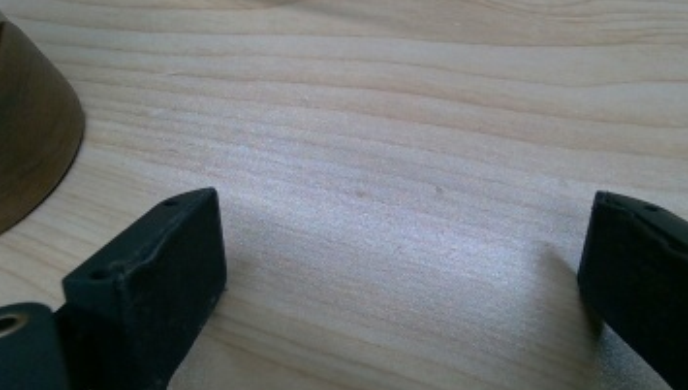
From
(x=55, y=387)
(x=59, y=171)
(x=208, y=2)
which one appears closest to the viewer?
(x=55, y=387)

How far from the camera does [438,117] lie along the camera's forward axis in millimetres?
119

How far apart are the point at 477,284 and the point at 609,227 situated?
0.031 m

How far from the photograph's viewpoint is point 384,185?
0.110m

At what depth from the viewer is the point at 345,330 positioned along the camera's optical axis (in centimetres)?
9.4

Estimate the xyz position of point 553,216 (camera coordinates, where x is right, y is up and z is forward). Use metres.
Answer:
(0.053, -0.005, 0.104)

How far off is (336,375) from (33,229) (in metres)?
0.084

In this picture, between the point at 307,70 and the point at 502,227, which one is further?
the point at 307,70

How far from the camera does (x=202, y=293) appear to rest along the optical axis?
80 millimetres

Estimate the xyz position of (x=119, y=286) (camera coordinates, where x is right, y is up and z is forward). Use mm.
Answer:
(-30, -12, 58)

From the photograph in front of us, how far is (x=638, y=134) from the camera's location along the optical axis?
0.372 feet

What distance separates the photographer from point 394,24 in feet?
0.448

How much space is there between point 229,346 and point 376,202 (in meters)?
0.048

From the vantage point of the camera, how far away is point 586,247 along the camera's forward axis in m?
0.084

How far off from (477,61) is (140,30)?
0.109 m

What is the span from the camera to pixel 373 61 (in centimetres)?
13.0

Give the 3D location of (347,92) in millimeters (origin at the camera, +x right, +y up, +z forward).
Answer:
(1, 30, 125)

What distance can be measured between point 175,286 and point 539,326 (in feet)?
0.250

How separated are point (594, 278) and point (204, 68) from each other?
0.391 ft

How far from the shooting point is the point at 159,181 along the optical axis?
4.48 inches

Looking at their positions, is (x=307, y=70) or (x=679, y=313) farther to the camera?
(x=307, y=70)

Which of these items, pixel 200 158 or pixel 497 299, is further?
pixel 200 158

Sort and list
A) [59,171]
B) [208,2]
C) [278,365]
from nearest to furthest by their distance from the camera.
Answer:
[278,365]
[59,171]
[208,2]
